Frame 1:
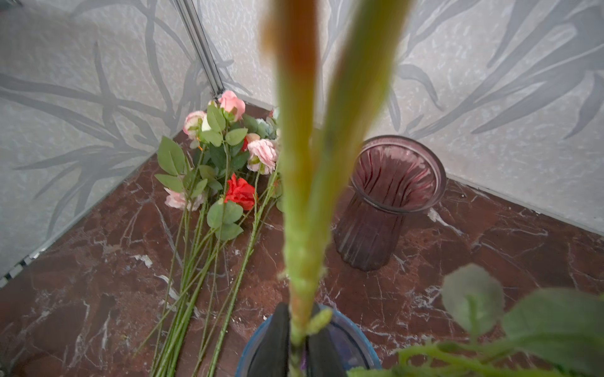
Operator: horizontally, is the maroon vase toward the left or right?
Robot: Right.
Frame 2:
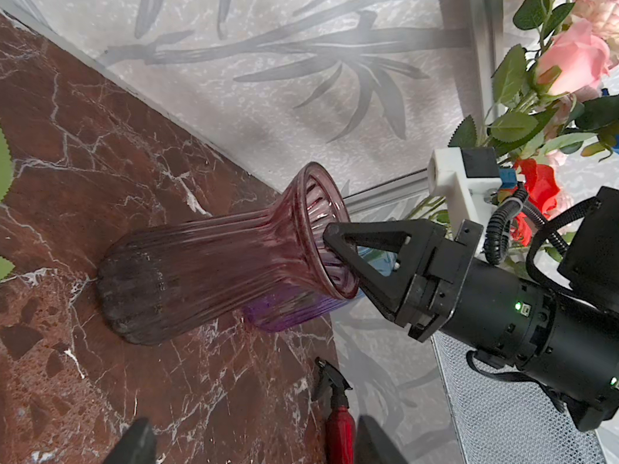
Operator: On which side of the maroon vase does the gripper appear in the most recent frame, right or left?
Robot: Right.
